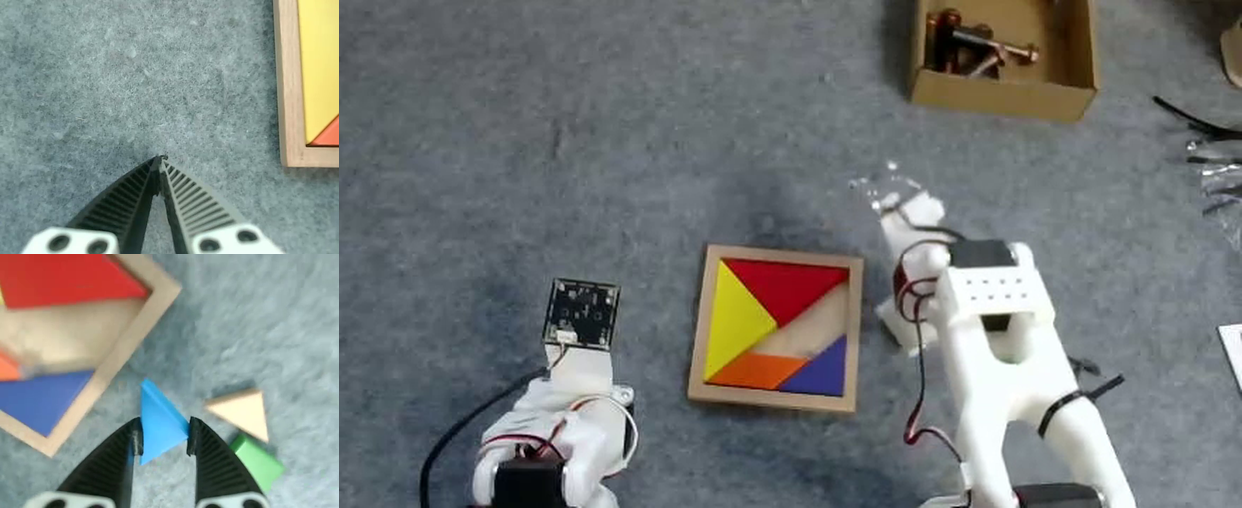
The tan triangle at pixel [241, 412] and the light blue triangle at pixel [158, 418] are 5.4 cm apart.
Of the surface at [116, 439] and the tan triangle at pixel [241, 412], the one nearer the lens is the surface at [116, 439].
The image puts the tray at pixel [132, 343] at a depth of 12.6 cm.
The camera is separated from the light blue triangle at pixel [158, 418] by 11.3 cm.
